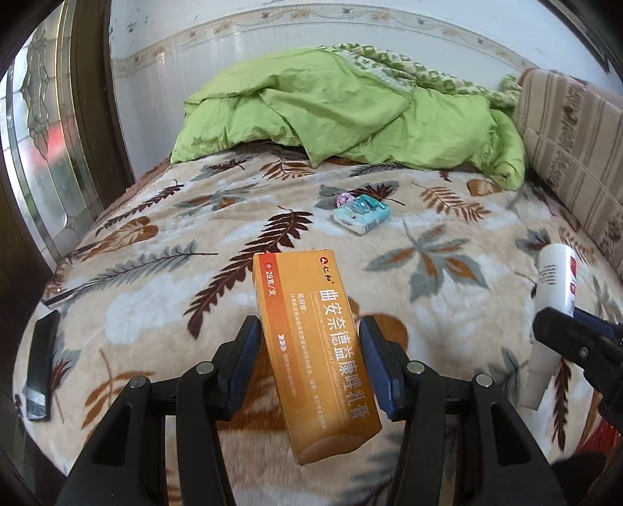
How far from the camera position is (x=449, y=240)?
0.30 metres

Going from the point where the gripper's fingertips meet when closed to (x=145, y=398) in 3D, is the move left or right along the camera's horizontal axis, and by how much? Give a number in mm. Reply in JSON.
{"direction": "left", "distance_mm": 54}

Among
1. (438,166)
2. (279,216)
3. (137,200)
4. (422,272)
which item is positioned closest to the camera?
(422,272)

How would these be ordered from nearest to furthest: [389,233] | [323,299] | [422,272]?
[323,299] → [422,272] → [389,233]

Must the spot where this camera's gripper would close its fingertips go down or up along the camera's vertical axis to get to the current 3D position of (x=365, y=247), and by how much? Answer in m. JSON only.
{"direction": "up", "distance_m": 0.050}

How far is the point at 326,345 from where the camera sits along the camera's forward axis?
0.10m

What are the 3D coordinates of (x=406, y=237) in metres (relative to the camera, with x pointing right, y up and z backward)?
(0.129, 0.030, -0.306)

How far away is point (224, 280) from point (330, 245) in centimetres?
13.5

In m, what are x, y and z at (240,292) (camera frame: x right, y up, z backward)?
(-0.071, -0.033, -0.233)

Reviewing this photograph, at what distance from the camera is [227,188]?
0.44 m

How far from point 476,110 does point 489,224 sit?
1.440 ft

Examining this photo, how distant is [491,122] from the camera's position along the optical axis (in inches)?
18.95

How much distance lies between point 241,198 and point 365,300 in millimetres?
286

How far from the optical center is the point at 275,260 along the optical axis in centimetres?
12.3

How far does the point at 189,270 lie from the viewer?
25.8 cm

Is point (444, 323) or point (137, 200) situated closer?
point (444, 323)

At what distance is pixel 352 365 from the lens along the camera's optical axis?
0.10 meters

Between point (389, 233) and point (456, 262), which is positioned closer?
point (456, 262)

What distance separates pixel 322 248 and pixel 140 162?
3.443ft

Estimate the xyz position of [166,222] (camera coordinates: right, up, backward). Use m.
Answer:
(-0.244, 0.063, -0.350)

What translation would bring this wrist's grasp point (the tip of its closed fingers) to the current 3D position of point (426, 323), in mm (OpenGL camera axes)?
(107, -24, -68)

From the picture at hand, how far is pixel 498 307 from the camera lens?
0.658 ft

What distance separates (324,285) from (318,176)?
38.8 cm

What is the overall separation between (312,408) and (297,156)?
0.56m

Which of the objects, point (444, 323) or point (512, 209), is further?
point (512, 209)

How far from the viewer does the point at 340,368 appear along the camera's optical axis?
98mm

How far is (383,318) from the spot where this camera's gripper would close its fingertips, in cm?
10.4
